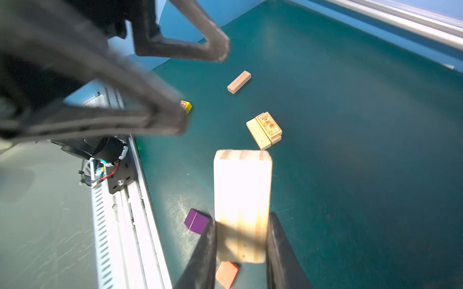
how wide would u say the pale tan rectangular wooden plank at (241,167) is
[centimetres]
2.9 centimetres, roughly.
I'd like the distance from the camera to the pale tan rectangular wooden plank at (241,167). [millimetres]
Roughly 82 millimetres.
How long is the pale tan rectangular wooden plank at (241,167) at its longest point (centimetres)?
Probably 5.9 centimetres.
